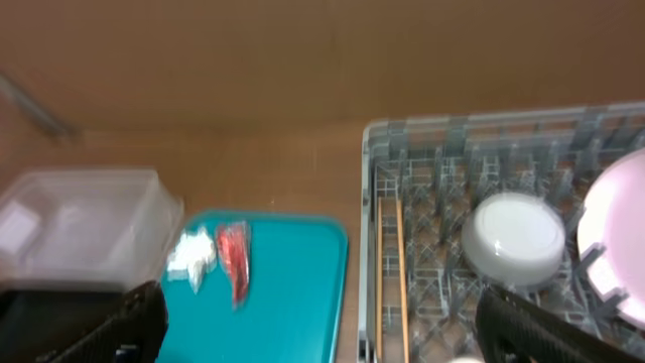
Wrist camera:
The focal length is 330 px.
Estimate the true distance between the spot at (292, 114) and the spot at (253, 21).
20.9 cm.
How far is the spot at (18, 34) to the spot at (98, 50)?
16.0 cm.
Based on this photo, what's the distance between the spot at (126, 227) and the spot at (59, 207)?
18.5 cm.
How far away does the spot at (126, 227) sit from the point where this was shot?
64.2 cm.
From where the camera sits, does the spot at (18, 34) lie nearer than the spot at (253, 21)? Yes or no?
No.
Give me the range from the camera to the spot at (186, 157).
74.2 cm.
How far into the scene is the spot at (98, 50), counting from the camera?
65.6 cm.
